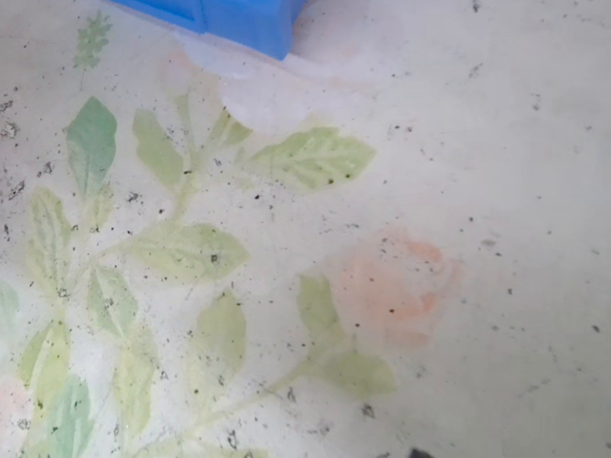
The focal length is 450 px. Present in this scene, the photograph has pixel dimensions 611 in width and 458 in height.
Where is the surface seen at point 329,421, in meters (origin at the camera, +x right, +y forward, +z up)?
(0.007, 0.188, -0.071)

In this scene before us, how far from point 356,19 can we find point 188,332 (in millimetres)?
156

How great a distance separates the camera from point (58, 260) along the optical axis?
0.661 feet

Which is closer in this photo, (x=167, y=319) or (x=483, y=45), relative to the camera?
(x=167, y=319)

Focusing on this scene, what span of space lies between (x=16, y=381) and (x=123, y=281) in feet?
0.232

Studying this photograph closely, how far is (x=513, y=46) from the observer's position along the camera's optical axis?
0.216 m

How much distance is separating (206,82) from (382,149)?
0.088 m

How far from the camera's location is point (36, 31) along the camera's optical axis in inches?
8.92

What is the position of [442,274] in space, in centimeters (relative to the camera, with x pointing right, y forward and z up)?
(5.0, 19.8, -1.6)

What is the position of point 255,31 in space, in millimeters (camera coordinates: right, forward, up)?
(-21, 179, 74)

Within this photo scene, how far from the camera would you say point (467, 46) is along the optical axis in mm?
216

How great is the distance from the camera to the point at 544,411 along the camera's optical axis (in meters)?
0.189

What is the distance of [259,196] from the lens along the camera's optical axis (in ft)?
0.673

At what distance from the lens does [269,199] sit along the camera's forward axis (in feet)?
0.672

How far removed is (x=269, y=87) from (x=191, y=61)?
4.3 centimetres

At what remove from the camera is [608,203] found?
0.203 meters

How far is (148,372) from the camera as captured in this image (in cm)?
19.1

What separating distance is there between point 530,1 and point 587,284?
0.364ft

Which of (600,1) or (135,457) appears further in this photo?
(600,1)

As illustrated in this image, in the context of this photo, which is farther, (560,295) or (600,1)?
(600,1)
